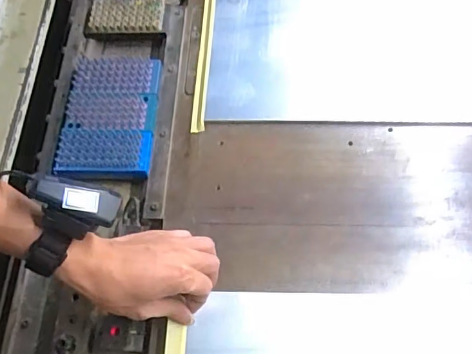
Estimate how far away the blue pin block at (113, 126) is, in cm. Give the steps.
Opposite edges: (106, 57), (106, 179)
Actual size ≈ 15.8 cm
Size in pixels = 179 − 57 = 122 px
Focal length ≈ 470 px
Distance from the camera = focal length × actual size / size in pixels = 470 × 15.8 / 122 = 60.9 cm
